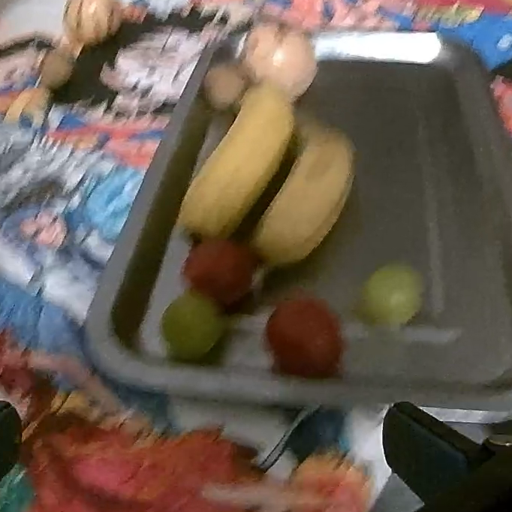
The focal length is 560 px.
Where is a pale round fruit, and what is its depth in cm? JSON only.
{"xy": [280, 54], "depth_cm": 32.5}
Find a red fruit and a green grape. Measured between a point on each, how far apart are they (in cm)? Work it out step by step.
Red fruit: pixel (305, 342), depth ≈ 21.1 cm
Green grape: pixel (393, 294), depth ≈ 22.7 cm
Difference in the image plane ≈ 4.4 cm
Depth difference = 22.7 − 21.1 = 1.6 cm
Straight-line distance = √(difference in the image plane² + depth difference²) = √(4.4² + 1.6²) = 4.7 cm
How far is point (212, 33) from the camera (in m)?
0.44
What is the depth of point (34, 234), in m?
0.29
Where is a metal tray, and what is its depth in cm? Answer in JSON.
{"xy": [439, 193], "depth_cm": 28.3}
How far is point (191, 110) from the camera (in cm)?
34.4
